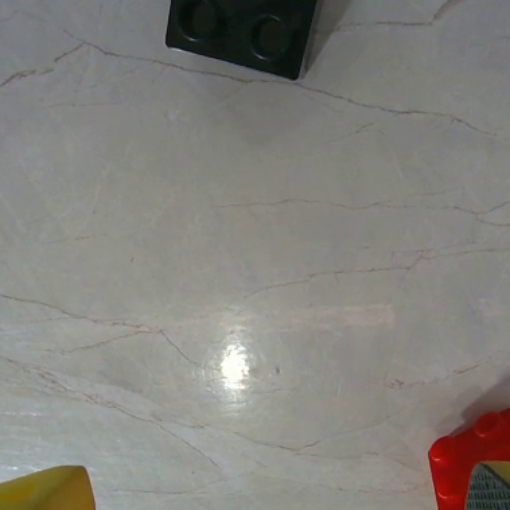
If the image centre were the origin and the x-axis pointed left, would the red brick at (455,470)'s x value be negative or positive? -> negative
Would a person facing the camera see the red brick at (455,470) to the right of the black brick at (246,15)? -> no
If the gripper ignored the item closer to the image's top edge, which of the red brick at (455,470) or the black brick at (246,15) would it pick? -> the red brick
